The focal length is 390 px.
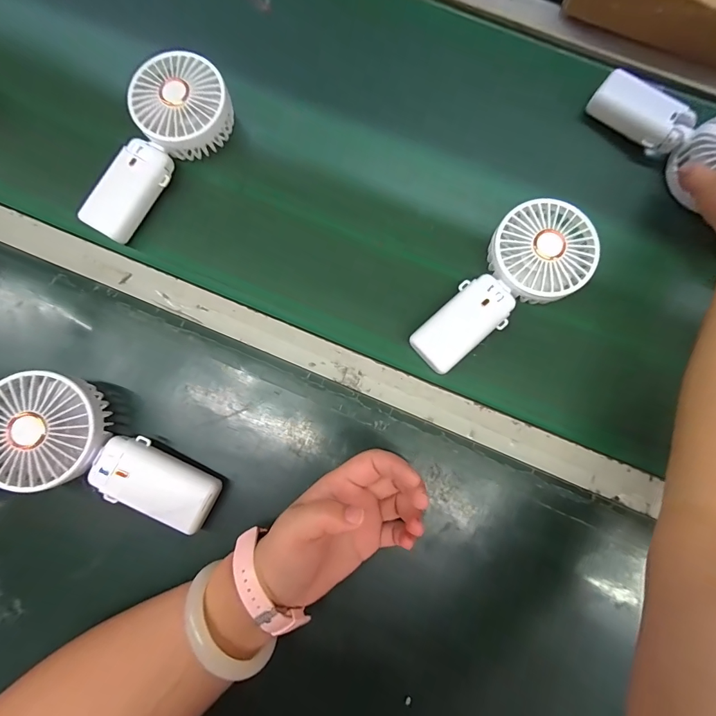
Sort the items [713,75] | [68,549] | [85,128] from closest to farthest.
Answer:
[68,549] → [713,75] → [85,128]

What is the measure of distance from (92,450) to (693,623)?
1.276 feet

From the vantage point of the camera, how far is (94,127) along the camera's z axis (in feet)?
1.669

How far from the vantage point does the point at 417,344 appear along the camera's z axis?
34.5 cm

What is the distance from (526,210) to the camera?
1.134 ft

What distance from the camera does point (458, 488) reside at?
0.330 meters

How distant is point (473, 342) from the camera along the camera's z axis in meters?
0.345

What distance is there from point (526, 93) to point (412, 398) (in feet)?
1.267

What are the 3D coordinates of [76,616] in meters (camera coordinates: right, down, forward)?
(-0.217, 0.199, 0.303)

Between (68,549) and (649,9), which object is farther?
(649,9)

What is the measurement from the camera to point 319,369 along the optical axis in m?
0.351

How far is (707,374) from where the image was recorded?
0.892ft

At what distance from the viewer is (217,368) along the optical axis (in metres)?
0.341

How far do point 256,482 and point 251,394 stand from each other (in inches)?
2.93

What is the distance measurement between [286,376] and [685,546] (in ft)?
0.961

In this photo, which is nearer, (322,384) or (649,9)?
(322,384)

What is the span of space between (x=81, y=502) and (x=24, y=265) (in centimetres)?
21.6

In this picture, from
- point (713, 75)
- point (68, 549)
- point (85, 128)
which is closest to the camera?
point (68, 549)

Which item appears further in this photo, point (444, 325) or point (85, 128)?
point (85, 128)

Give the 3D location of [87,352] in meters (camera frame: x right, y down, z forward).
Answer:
(-0.239, -0.005, 0.346)

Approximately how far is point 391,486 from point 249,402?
140 millimetres

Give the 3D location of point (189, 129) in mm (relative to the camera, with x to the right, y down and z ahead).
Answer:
(-155, -210, 362)

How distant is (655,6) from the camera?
0.379 metres
